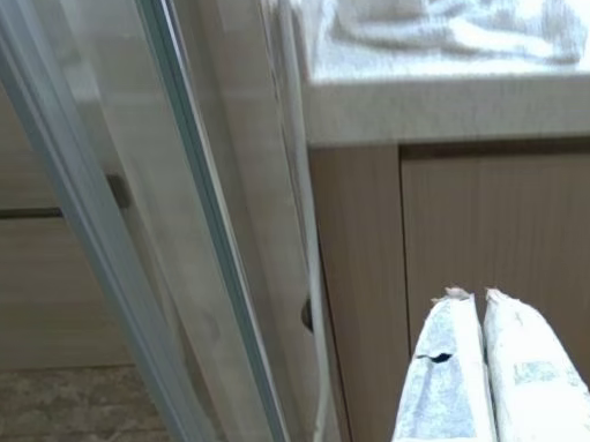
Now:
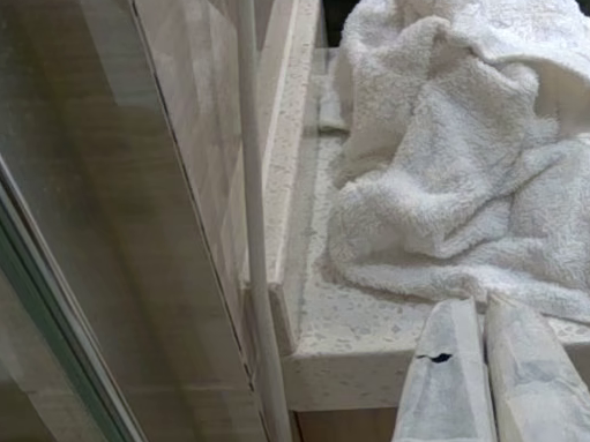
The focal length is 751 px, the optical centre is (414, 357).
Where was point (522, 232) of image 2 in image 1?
out of view
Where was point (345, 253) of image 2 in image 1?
[350, 12]
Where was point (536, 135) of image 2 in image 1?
out of view
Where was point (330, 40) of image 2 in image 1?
out of view
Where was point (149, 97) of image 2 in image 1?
out of view
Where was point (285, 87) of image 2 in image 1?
out of view
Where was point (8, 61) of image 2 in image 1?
out of view
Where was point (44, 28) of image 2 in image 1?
out of view
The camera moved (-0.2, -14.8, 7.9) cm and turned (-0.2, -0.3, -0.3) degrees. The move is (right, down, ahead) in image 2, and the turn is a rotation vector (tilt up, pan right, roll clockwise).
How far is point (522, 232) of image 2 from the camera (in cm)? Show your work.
Match in image 1: out of view, so can't triangulate
Estimated depth ≈ 34.6 cm
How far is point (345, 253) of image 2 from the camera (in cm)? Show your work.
Match in image 1: (350, 12)
Lens distortion: small
Corrected for the turn = (350, 12) rotated by (0.2, 0.3, 0.3) degrees = (356, 9)
Shift in y = 9 - 253 = -244 px
Pixels from centre = 9 - 357 = -348 px
Depth = (focal length * move down - pixels from centre * move ahead) / shift = (751 * (-14.8) - (-348) * 7.9) / (-244) = (-11114.8 - (-2749.2)) / (-244) = -8365.6 / (-244) = 34.3 cm
